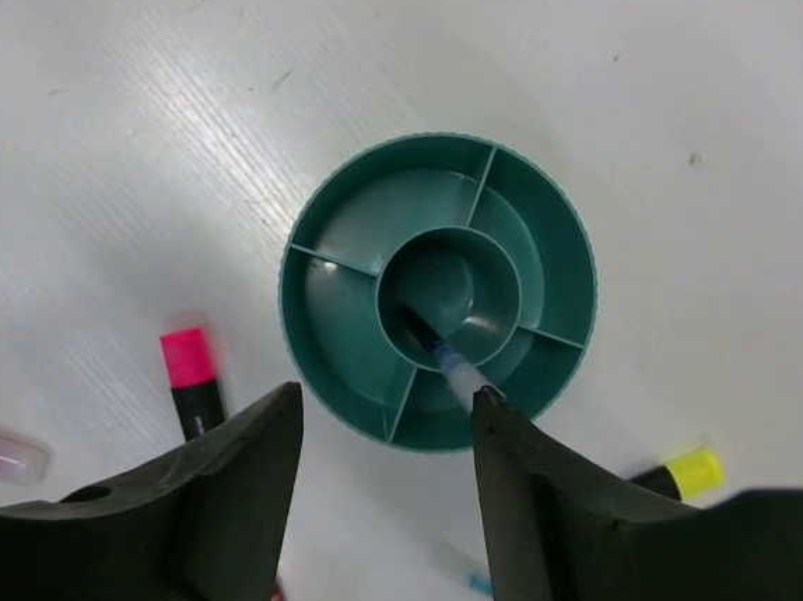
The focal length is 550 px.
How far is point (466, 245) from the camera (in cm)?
27.0
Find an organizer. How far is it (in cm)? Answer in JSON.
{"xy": [330, 310], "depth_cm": 32.2}
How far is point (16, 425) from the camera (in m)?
0.337
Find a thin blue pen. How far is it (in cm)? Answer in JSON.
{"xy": [442, 361], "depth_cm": 22.1}
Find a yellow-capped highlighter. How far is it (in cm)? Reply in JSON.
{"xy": [681, 473], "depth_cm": 36.0}
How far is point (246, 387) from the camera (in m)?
0.345
